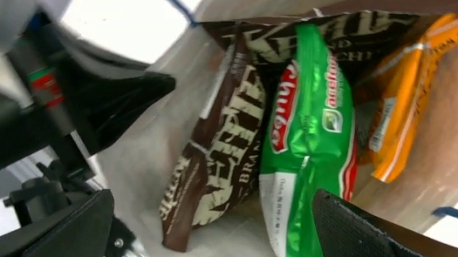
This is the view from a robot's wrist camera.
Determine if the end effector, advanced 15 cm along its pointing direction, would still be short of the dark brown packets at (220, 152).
no

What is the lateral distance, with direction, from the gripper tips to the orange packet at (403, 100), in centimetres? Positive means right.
+11.8

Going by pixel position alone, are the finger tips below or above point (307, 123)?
below

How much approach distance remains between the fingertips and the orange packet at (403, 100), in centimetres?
7.6

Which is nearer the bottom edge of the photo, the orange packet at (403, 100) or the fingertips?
the fingertips

